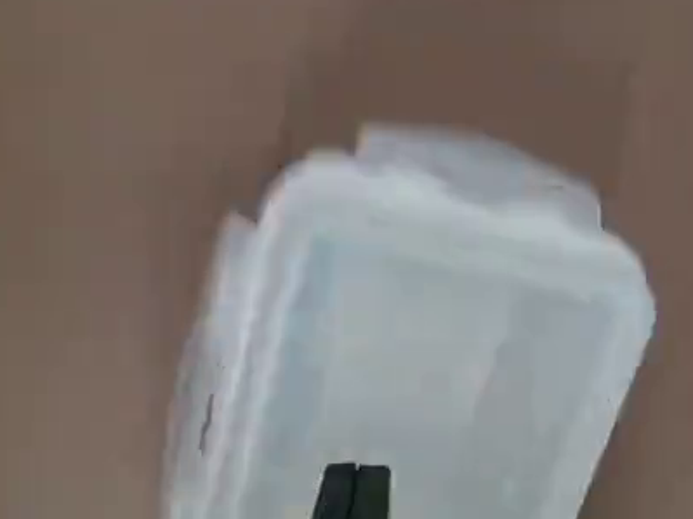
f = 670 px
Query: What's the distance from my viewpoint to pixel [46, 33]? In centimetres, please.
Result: 32.6
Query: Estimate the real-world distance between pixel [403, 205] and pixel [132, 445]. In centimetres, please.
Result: 24.1
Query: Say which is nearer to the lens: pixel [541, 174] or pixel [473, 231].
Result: pixel [473, 231]
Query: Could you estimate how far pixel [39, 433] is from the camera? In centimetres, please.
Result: 38.7
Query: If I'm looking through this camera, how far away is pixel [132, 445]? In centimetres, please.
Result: 39.1
